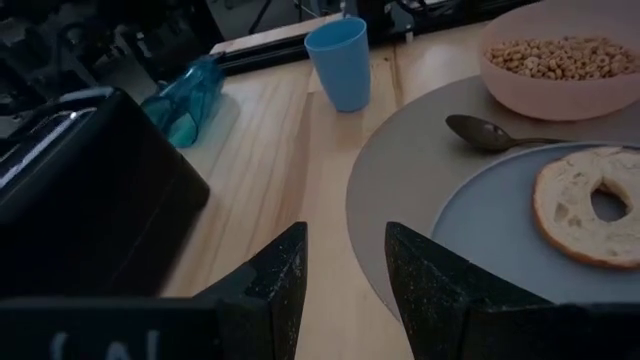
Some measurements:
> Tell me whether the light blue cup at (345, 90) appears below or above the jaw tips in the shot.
above
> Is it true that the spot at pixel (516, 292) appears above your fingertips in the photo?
no
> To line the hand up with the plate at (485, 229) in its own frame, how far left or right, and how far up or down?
12.7 centimeters right / 7.4 centimeters down
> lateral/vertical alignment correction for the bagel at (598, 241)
18.9 centimeters right / 6.3 centimeters down
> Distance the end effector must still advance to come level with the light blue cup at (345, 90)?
33.1 centimeters
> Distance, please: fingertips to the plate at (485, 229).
20.7 centimeters
